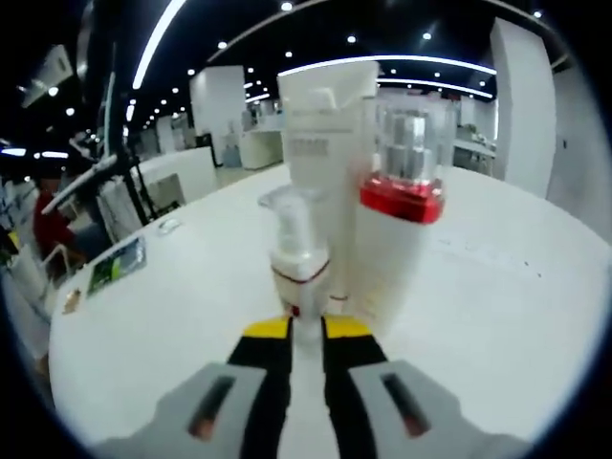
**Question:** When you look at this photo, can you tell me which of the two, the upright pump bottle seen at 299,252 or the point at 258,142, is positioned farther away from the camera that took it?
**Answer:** the point at 258,142

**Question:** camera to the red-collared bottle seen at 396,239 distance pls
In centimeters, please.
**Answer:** 8cm

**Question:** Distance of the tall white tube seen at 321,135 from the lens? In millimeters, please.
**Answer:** 90mm

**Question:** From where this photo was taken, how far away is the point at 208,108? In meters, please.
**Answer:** 3.32m

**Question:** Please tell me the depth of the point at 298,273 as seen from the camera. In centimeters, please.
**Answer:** 10cm

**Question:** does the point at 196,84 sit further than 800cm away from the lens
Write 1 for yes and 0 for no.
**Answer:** 0

